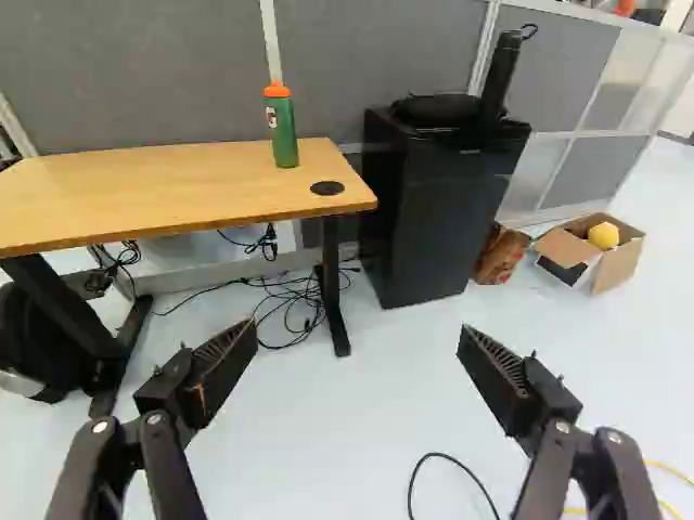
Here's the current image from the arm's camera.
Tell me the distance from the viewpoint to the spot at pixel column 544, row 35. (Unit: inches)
Around 44.5 in.
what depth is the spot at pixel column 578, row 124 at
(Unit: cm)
It's roughly 150.9 cm from the lens.
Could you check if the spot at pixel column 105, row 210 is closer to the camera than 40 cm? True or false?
false
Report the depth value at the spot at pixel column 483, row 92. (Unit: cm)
Close to 85.5 cm.
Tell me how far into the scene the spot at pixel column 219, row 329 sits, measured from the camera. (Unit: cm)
Approximately 117.3 cm.
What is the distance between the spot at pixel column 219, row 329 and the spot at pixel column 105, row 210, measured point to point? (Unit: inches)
Estimated: 28.0 in.
